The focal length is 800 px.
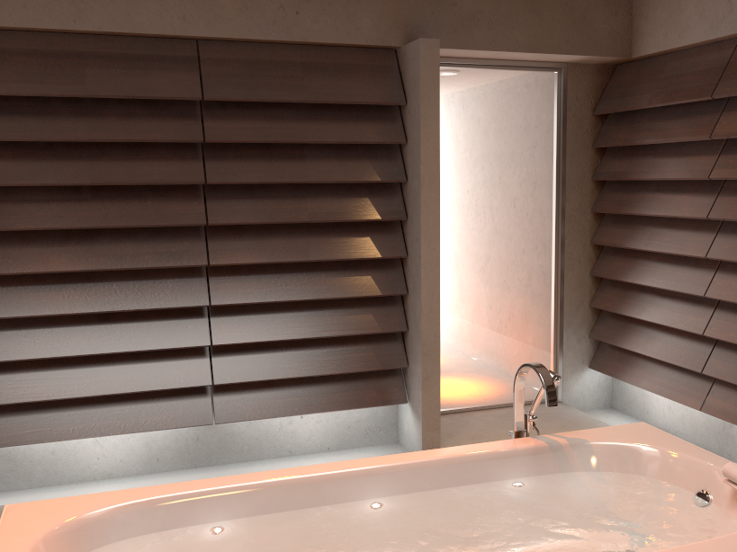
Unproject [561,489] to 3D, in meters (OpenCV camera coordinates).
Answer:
(0.58, 0.64, 2.37)

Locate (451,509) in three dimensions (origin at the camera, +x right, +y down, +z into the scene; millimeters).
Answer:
(233, 657, 2244)

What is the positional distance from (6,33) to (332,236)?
1687mm

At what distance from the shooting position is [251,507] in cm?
223

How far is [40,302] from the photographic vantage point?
354 cm

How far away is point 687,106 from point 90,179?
290 centimetres

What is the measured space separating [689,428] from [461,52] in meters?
2.34

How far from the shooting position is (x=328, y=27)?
384cm

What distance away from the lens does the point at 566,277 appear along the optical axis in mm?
4691

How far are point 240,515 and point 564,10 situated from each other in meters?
3.20

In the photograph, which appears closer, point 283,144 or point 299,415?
point 283,144

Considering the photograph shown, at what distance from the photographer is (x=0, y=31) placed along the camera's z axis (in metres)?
3.50

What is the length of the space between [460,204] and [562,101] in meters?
0.86

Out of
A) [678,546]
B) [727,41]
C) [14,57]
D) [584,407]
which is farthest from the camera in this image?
[584,407]

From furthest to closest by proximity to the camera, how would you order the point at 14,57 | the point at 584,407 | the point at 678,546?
the point at 584,407 > the point at 14,57 > the point at 678,546

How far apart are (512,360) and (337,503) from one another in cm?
256

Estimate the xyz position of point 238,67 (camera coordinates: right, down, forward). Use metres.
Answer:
(-0.61, -0.97, 3.74)

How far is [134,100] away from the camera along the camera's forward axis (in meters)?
3.64

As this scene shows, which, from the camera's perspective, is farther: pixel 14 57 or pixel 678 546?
pixel 14 57

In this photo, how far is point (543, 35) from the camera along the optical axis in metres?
4.19

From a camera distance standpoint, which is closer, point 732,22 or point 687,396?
point 732,22

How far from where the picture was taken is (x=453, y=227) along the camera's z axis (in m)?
4.47

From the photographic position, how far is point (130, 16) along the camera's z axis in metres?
3.57
